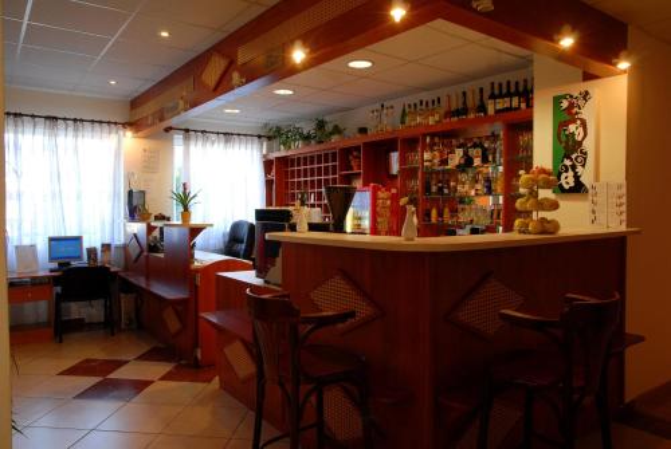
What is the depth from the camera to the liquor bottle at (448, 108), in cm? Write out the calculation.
Edge pixels: (448, 93), (447, 119)
Real size across the line of sight ~ 28.3 cm
Apparent size = sqrt((448 - 447)**2 + (119 - 93)**2) = 26 px
Focal length ~ 500 px
Depth = focal length * real size / apparent size = 500 * 28.3 / 26 = 544.2 cm
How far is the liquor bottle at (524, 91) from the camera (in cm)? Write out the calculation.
Edge pixels: (524, 78), (526, 108)
Real size across the line of sight ~ 27.8 cm
Apparent size = sqrt((526 - 524)**2 + (108 - 78)**2) = 30 px
Depth = focal length * real size / apparent size = 500 * 27.8 / 30 = 463.3 cm
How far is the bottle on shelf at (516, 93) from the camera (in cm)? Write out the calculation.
Edge pixels: (515, 80), (515, 110)
Real size across the line of sight ~ 27.2 cm
Apparent size = 110 - 80 = 30 px
Depth = focal length * real size / apparent size = 500 * 27.2 / 30 = 453.3 cm
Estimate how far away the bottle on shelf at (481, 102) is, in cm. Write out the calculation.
Edge pixels: (480, 86), (480, 115)
Real size across the line of sight ~ 28.8 cm
Apparent size = 115 - 86 = 29 px
Depth = focal length * real size / apparent size = 500 * 28.8 / 29 = 496.6 cm
